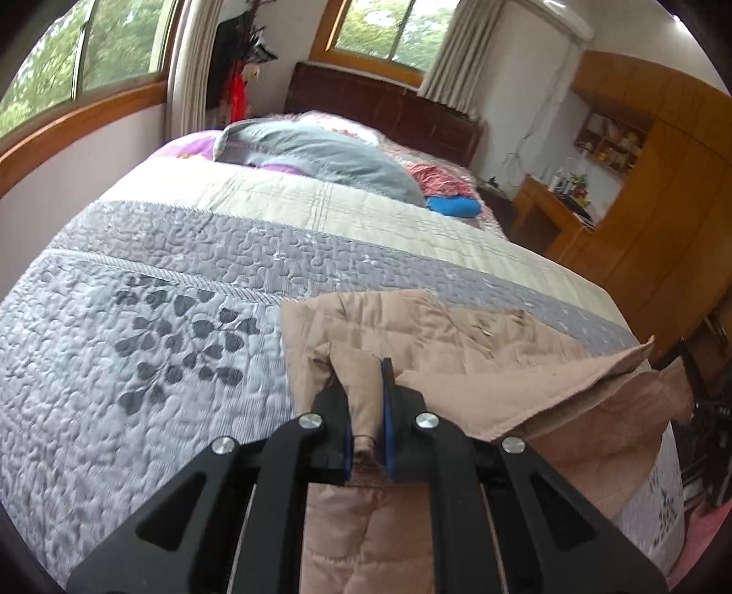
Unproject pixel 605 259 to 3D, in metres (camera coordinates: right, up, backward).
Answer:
(1.799, 0.303, -1.539)

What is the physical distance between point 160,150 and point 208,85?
109.3 centimetres

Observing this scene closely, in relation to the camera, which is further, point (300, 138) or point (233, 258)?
point (300, 138)

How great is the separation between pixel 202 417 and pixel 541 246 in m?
2.83

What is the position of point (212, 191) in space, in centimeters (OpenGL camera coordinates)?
(-28.0, 19.5, -42.6)

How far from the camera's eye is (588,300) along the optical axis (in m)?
0.59

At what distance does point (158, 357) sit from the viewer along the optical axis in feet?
0.68

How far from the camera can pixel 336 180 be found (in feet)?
2.43

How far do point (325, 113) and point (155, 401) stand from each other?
2533 millimetres

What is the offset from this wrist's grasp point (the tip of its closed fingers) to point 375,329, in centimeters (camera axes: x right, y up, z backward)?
(0.8, 0.3, -16.3)

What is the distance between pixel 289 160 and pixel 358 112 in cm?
183.3

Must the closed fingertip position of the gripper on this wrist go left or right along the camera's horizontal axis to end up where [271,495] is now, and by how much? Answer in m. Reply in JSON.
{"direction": "left", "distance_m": 0.021}

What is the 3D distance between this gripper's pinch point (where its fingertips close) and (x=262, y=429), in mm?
131

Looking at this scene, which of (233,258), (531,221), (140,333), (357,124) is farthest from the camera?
(531,221)

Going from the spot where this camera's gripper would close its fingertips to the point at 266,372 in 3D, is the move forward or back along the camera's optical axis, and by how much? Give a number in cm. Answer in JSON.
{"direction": "forward", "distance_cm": 10.9}

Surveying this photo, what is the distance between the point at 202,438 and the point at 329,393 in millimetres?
163

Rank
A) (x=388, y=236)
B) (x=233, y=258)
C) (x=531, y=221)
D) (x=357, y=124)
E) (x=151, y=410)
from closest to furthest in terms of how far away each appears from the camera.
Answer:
1. (x=151, y=410)
2. (x=233, y=258)
3. (x=388, y=236)
4. (x=357, y=124)
5. (x=531, y=221)

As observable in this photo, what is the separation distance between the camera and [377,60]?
5.857ft

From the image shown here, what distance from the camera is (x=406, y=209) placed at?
57.9cm

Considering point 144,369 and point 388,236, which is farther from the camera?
point 388,236

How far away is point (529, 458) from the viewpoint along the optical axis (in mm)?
59

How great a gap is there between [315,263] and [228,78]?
1933 mm

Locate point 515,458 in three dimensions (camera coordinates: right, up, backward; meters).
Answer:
(0.041, -0.044, -0.060)

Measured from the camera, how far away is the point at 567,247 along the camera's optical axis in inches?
76.76

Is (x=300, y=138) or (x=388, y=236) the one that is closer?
(x=388, y=236)

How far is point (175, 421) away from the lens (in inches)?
6.93

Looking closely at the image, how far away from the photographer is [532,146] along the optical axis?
228.1 centimetres
